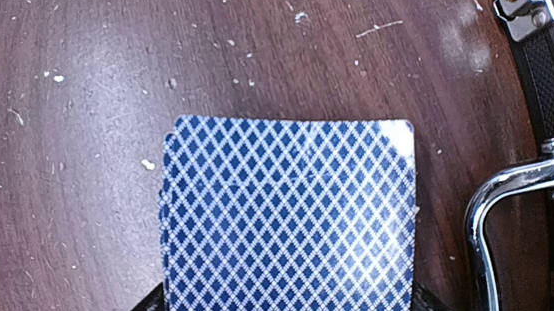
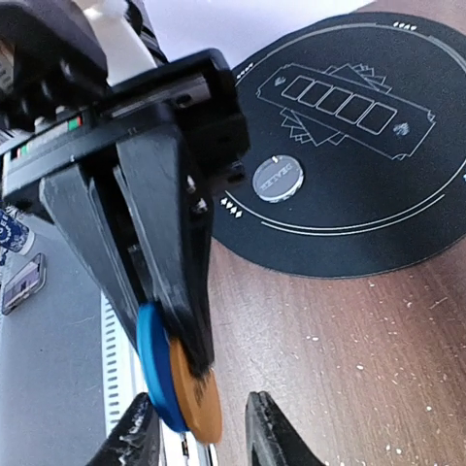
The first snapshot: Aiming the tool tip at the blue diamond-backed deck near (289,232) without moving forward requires 0.000 m to the left and 0.031 m up.
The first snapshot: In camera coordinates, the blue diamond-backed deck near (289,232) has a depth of 0.077 m.
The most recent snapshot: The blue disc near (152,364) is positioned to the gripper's left.
